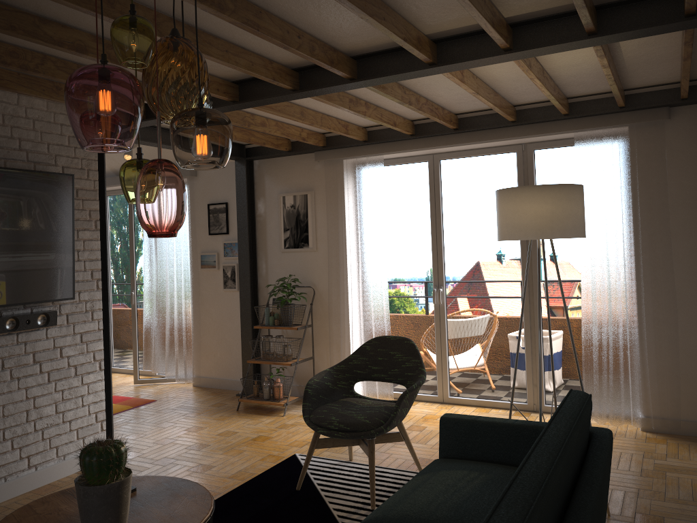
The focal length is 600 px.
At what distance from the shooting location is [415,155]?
18.2ft

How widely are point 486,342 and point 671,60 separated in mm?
2651

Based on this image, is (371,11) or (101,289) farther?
(101,289)

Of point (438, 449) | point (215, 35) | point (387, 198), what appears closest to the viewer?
point (215, 35)

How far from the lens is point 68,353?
4046 mm

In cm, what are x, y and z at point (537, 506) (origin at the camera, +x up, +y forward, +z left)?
(-70, 156, -49)

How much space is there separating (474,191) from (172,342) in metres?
3.66

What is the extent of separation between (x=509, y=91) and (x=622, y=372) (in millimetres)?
2227

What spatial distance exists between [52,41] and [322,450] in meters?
3.09

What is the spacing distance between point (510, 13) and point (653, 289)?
2.57 metres

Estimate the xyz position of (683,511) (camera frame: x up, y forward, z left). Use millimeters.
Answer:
(-1429, 3126, -1734)

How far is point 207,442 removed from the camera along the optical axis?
14.9 feet

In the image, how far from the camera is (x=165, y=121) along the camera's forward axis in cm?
206

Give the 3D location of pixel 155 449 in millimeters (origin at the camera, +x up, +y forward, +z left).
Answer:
(-1576, 4445, 1422)

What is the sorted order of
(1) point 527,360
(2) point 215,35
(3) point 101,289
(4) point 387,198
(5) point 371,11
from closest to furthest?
(5) point 371,11 < (2) point 215,35 < (3) point 101,289 < (1) point 527,360 < (4) point 387,198

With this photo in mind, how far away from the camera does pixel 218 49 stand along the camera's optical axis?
9.70 ft

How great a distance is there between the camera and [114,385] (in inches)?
264

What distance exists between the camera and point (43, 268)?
12.6 ft

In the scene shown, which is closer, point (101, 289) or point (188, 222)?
point (101, 289)

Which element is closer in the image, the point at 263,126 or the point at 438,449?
the point at 438,449

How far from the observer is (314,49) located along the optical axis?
3.00 m

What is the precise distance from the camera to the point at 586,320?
4597 millimetres

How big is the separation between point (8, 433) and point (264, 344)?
2303 mm
